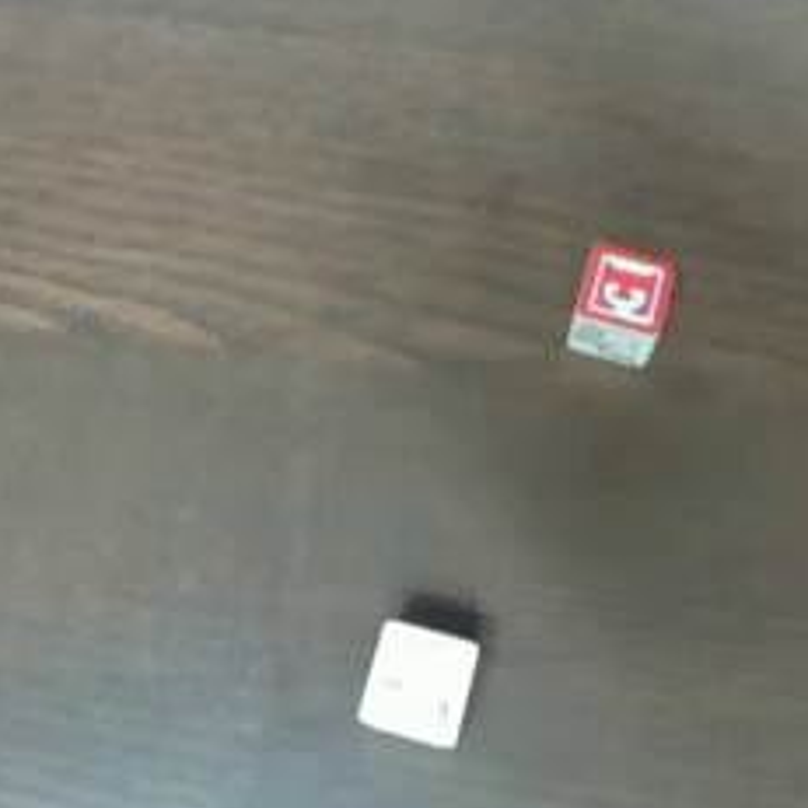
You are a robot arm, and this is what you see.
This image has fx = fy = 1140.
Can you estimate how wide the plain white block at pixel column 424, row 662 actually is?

3.0 cm

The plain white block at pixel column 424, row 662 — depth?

34.6 cm

